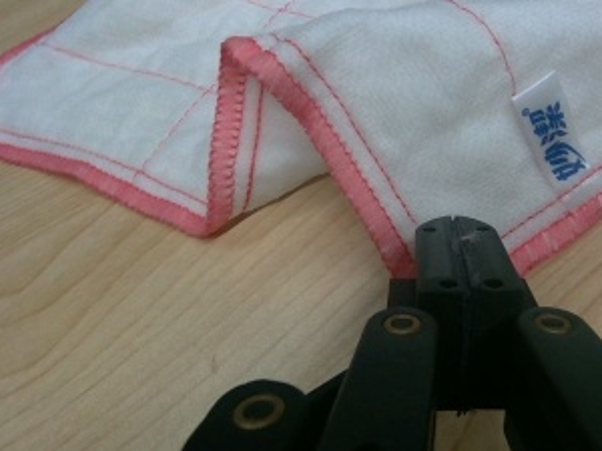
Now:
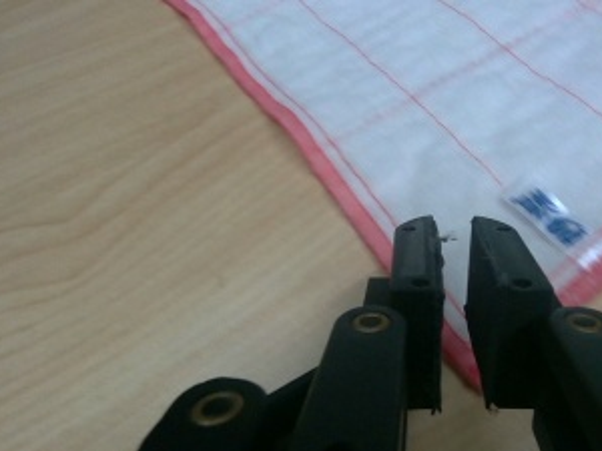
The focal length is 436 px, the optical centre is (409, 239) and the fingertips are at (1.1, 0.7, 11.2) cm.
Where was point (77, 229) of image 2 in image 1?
[32, 301]
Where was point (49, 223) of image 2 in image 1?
out of view
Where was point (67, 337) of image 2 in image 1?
out of view
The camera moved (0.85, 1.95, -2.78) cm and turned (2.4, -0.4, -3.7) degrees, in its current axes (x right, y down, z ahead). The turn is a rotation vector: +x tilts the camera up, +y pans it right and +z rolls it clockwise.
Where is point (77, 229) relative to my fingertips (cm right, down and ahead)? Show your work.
In image 1: (32, 301)
Lens distortion: small
With the camera's turn undone = (32, 301) rotated by (-2.4, 0.4, 3.7) degrees = (31, 295)
Parallax in y = 295 - 229 = 66 px
Pixels from centre = 295 - 239 = 56 px
Depth = (focal length · move down - pixels from centre · move ahead) / parallax = (436 · 1.95 - 56 · (-2.78)) / 66 = (850.2 - (-155.68)) / 66 = 1005.88 / 66 = 15.2 cm
Right of the camera ≈ -11.7 cm
Down from the camera ≈ -0.4 cm
From the fingertips = (right, down, depth) - fingertips = (-11.7, -0.4, 15.2) - (1.1, 0.7, 11.2) = (-12.8, -1.1, 4.0) cm
Between the fingers? no
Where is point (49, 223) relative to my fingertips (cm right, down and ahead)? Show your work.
In image 1: out of view, so can't triangulate
Depth by eye ≈ 15.2 cm
Right of the camera ≈ -12.7 cm
Down from the camera ≈ -0.6 cm
From the fingertips = (right, down, depth) - fingertips = (-12.7, -0.6, 15.2) - (1.1, 0.7, 11.2) = (-13.8, -1.3, 4.0) cm
Between the fingers? no
